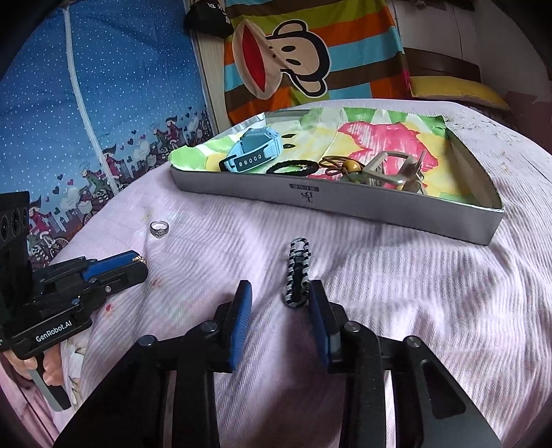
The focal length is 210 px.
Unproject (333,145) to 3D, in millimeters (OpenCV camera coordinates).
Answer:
(77, -121, 269)

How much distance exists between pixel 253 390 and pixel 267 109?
4.499 ft

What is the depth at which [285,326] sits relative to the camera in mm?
101

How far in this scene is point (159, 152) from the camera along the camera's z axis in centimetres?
81.4

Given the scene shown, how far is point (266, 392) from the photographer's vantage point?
0.073 metres

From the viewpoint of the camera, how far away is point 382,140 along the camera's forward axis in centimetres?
25.7

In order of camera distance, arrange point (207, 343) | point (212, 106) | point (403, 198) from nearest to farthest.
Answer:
point (207, 343), point (403, 198), point (212, 106)

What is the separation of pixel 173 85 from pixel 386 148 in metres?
1.067

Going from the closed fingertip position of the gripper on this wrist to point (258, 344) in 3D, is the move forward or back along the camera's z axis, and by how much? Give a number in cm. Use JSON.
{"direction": "back", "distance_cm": 3.7}

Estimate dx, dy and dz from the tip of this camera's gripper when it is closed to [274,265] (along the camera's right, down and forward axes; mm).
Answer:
(-3, -12, 23)

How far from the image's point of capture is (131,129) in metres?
0.658

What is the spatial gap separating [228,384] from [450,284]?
0.133m

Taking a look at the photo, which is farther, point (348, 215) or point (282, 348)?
point (348, 215)

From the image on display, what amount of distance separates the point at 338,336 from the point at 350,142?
0.890 ft

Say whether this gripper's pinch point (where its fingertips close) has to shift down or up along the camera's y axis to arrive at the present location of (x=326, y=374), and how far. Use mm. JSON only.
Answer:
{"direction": "down", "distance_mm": 27}

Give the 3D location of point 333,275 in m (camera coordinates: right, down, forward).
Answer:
(0.036, 0.027, 0.131)

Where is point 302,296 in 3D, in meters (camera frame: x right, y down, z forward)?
(0.015, 0.037, 0.119)

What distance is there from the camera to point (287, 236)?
0.549 feet

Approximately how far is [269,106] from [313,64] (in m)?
0.467

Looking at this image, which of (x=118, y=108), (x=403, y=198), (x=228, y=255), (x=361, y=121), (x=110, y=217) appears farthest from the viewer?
(x=118, y=108)

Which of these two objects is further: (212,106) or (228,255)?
(212,106)

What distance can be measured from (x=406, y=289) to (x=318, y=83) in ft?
4.821

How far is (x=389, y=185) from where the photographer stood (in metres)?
0.138

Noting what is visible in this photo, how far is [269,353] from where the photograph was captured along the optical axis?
0.087 meters

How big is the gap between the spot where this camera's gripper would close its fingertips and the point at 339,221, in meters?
0.075

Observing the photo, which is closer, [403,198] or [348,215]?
[403,198]

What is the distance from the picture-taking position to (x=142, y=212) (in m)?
0.209
